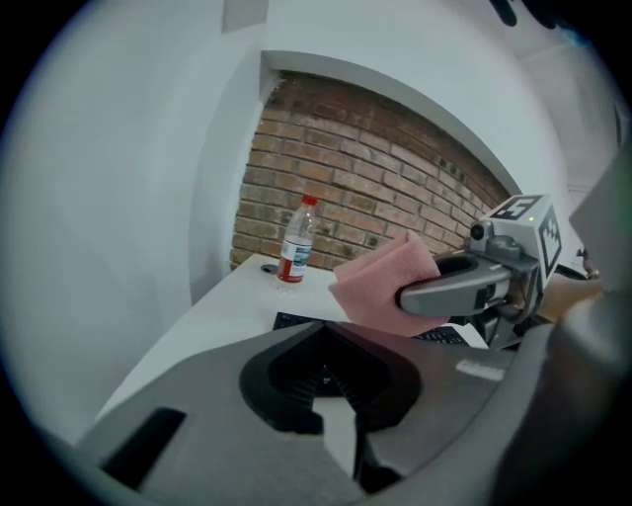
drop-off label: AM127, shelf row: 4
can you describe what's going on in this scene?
a robot gripper is holding a folded pink cloth over a white table, with a bottle and a black keyboard on it. another gripper fills the bottom of the view, and there's an exposed wall in a recess behind the table.
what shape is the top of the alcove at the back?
it looks like a curved arch, at least through this wide lens.
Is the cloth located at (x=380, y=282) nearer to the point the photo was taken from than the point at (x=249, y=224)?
yes
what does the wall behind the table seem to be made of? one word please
brick
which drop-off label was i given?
it's AM127
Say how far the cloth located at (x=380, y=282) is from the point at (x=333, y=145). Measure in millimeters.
505
